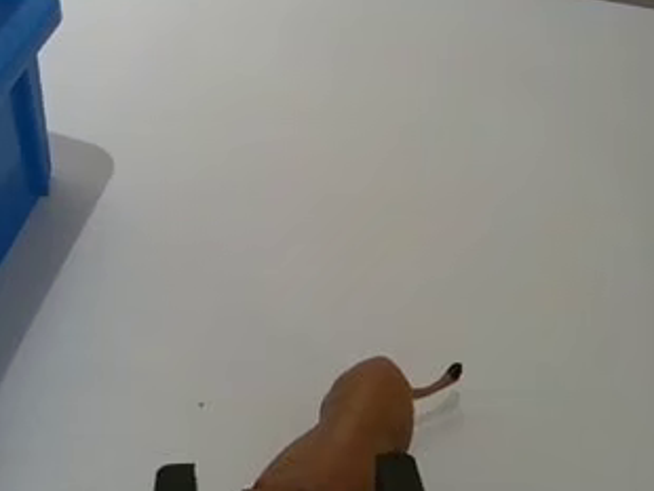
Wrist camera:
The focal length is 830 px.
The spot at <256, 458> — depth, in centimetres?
23.0 centimetres
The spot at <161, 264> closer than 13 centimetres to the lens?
no
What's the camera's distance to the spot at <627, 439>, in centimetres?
25.3 centimetres
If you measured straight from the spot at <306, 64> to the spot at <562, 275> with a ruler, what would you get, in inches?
5.7 inches
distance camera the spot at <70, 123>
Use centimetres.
32.1 centimetres
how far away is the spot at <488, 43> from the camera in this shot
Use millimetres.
396 millimetres
